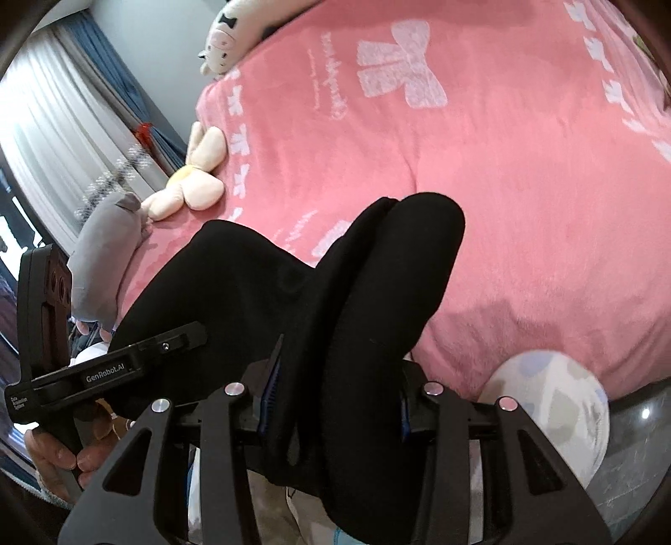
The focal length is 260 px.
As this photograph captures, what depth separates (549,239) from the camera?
208mm

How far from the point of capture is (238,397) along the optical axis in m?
0.073

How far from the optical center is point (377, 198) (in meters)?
0.484

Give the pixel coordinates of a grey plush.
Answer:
(105, 247)

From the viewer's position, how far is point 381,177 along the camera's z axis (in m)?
0.520

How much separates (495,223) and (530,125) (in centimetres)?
29.5

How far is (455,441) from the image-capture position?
0.172 feet

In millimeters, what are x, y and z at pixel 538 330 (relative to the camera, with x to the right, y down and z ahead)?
(188, 53, 180)

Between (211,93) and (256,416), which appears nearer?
(256,416)

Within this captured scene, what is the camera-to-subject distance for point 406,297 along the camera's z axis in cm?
8.2

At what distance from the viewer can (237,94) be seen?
0.681 metres

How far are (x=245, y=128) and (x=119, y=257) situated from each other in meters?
0.571

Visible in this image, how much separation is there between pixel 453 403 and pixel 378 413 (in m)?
0.024

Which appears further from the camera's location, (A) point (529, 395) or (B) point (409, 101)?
(B) point (409, 101)

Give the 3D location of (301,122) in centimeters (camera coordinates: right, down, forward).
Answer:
(-9.3, -42.4, 63.7)

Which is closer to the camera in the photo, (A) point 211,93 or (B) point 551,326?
(B) point 551,326

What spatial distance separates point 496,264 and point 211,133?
962 mm

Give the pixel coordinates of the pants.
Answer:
[378, 294]

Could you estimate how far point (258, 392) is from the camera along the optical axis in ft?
0.256
